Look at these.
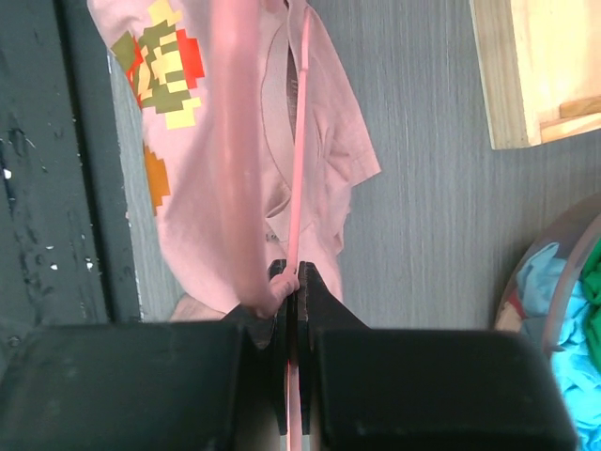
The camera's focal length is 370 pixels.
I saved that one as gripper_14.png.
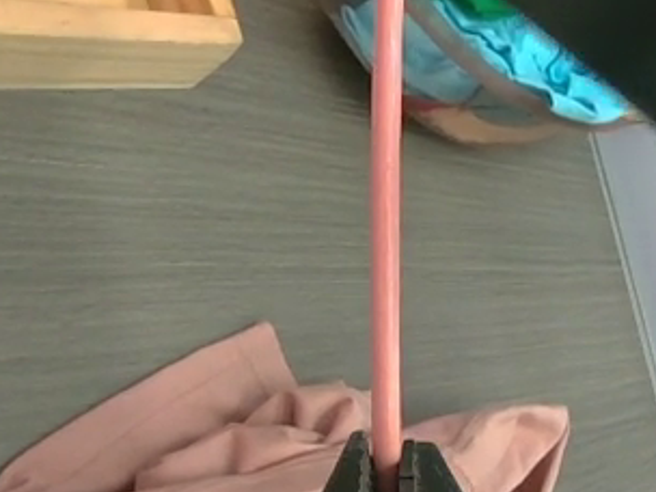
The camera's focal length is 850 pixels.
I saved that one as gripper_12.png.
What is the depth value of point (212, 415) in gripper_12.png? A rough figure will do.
It's roughly 43 centimetres from the lens.

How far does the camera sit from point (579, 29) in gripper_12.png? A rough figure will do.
Estimated at 15 centimetres.

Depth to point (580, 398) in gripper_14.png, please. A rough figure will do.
Depth: 39 centimetres.

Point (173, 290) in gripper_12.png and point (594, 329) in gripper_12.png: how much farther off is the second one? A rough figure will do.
Looks like 28 centimetres.

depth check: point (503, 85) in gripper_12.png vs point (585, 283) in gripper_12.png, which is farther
Looks like point (585, 283) in gripper_12.png.

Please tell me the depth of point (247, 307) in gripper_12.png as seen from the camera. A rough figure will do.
Somewhere near 48 centimetres.

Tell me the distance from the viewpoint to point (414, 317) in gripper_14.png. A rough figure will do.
That's 42 centimetres.

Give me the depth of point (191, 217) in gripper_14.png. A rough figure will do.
Point (191, 217) in gripper_14.png sits about 30 centimetres away.

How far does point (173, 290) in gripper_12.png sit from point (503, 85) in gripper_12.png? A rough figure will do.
24 centimetres

